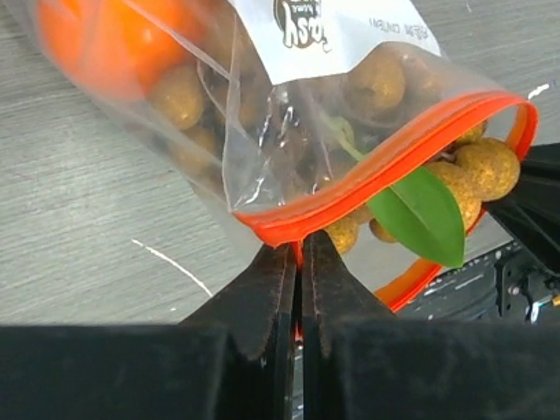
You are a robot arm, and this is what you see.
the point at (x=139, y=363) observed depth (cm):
3.4
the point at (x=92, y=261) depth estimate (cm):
34.1
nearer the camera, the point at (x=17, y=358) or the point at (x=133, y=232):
point at (x=17, y=358)
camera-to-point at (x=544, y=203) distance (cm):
23.3
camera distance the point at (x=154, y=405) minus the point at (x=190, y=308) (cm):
-35.3
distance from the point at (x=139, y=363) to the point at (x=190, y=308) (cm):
36.1
